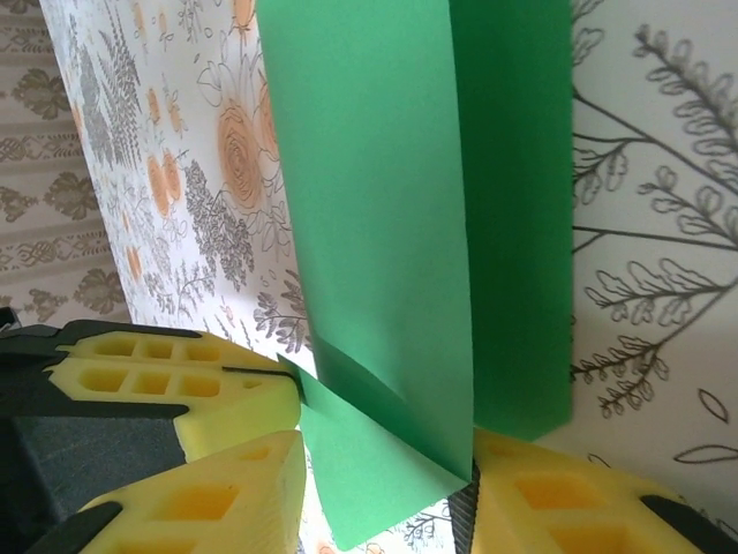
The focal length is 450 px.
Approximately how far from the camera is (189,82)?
0.198m

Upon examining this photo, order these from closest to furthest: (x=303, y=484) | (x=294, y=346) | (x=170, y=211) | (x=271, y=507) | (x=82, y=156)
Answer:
1. (x=271, y=507)
2. (x=303, y=484)
3. (x=294, y=346)
4. (x=170, y=211)
5. (x=82, y=156)

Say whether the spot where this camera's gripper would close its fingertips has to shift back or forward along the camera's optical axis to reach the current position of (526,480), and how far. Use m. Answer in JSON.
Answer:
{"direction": "back", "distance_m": 0.023}

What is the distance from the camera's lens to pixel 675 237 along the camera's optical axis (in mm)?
61

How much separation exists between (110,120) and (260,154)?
0.291 m

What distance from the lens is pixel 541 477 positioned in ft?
0.231

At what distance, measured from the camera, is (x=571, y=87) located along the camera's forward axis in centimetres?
6.7

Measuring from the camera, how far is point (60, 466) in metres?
0.101

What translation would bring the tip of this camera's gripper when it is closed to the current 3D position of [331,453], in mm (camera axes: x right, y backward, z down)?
(-13, -41, 17)

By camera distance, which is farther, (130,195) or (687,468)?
(130,195)

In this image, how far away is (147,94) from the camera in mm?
259

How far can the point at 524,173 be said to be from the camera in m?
0.073

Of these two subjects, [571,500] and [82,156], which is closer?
[571,500]

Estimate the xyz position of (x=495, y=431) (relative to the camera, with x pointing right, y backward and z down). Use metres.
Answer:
(0.025, -0.092, 0.031)

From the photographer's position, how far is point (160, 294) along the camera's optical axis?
38.4 cm

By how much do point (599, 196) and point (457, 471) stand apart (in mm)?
53

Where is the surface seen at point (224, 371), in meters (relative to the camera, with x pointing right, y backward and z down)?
(-0.043, -0.131, 0.028)

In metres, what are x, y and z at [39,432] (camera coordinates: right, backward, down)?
(-0.073, -0.097, 0.034)

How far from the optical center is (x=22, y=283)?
0.605 meters

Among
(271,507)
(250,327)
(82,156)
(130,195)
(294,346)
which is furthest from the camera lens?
(82,156)

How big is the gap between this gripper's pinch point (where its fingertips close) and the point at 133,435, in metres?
0.057

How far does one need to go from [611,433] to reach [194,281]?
253 mm

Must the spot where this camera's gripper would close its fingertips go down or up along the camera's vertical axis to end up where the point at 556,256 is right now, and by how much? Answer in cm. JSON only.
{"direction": "up", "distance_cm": 3.9}

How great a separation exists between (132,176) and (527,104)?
36.1cm

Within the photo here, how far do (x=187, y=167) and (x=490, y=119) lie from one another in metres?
0.199

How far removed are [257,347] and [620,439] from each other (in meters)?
0.169

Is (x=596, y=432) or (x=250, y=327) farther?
(x=250, y=327)
